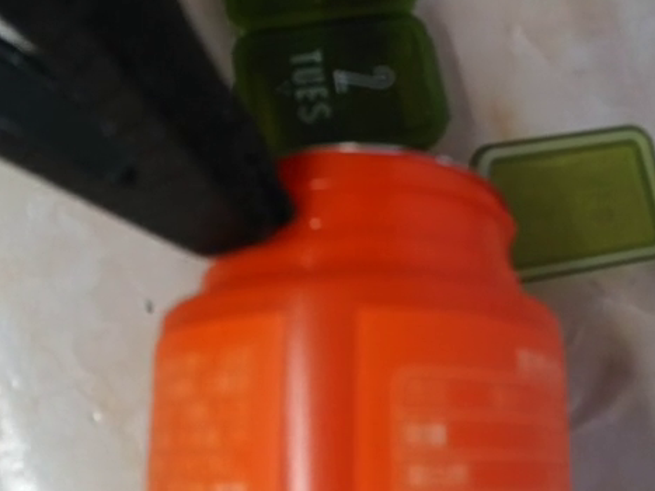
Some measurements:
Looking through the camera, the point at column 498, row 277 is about 0.08 m away.
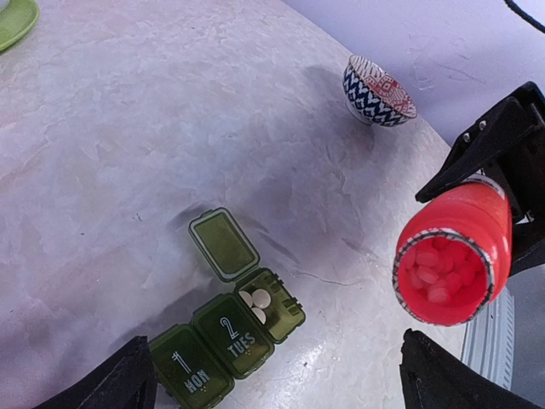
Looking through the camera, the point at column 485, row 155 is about 0.13 m away.
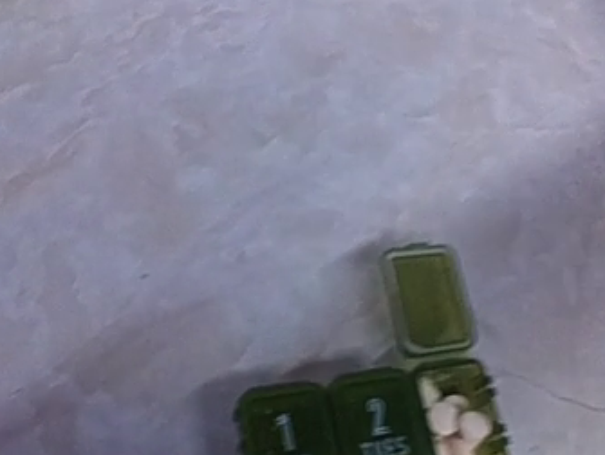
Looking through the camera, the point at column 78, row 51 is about 0.27 m away.
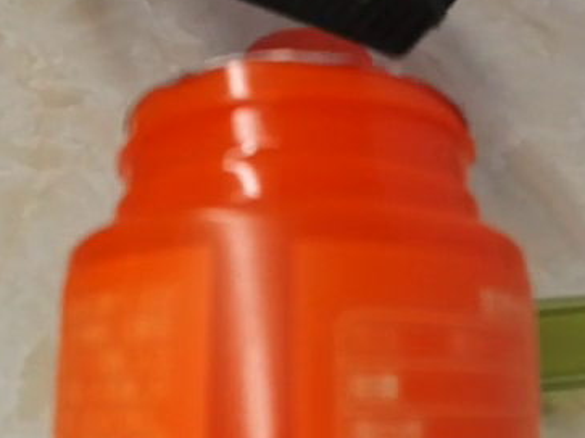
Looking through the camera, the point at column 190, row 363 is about 0.07 m away.
